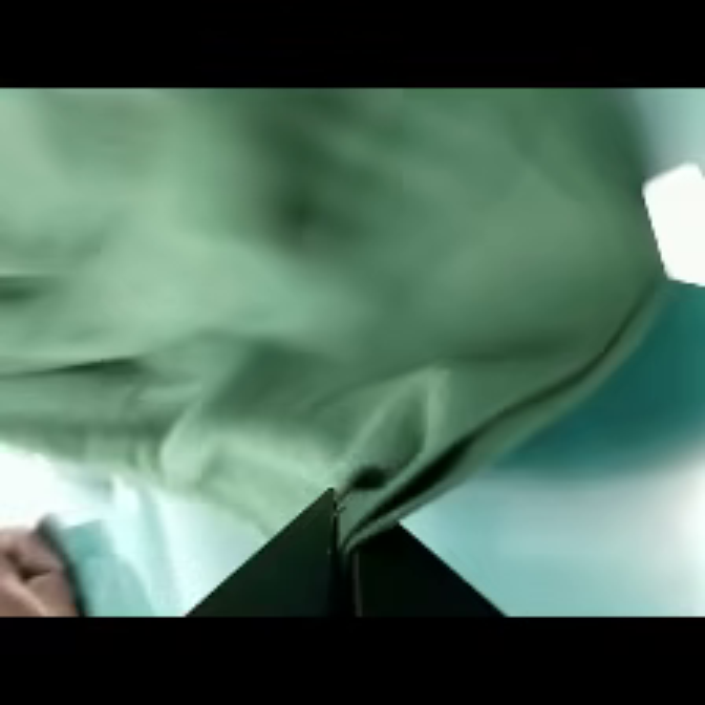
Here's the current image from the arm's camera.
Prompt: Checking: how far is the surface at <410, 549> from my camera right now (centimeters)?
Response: 15.1 cm

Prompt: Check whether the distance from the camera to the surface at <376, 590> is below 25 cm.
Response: Yes

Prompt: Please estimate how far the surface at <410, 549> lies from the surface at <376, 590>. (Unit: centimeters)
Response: 1.7 cm

